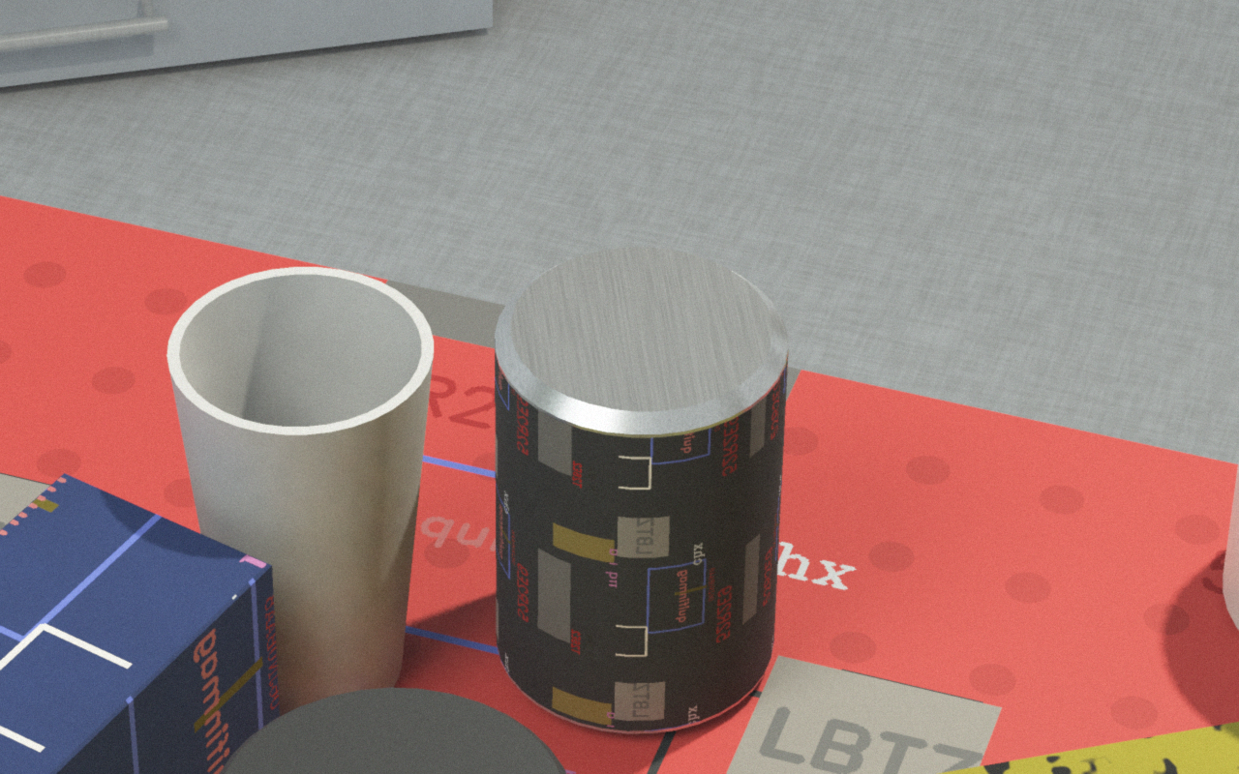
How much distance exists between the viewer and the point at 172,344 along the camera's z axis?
1.09 m

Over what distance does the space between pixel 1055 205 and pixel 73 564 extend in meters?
1.81

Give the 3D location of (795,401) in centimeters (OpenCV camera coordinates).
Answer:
(5.0, 0.4, 124.8)

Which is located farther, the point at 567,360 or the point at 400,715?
the point at 567,360

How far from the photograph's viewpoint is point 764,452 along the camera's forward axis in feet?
3.60

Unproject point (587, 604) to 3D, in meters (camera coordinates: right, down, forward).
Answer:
(-0.008, 0.055, 1.111)

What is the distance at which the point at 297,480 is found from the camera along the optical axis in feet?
3.54

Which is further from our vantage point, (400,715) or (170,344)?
(170,344)

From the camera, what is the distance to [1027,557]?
3.929ft

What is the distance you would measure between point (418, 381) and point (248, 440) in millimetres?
45

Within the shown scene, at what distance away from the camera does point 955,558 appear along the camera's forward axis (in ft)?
3.93

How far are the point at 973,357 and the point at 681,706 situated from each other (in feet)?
5.22

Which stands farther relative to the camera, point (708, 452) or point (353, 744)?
point (708, 452)

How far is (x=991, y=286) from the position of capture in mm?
2761

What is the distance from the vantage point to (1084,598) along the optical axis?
1185 millimetres

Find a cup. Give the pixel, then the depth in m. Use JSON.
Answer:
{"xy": [313, 477], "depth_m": 1.078}

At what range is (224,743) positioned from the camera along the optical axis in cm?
109.0

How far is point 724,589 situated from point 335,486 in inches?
4.16
